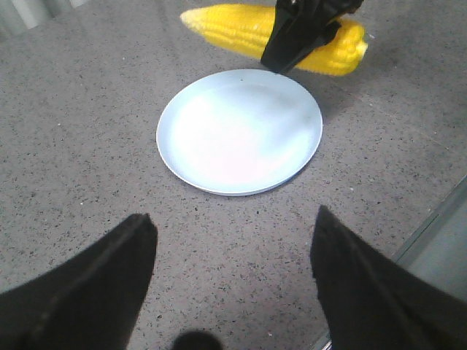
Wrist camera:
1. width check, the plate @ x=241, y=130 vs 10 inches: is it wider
no
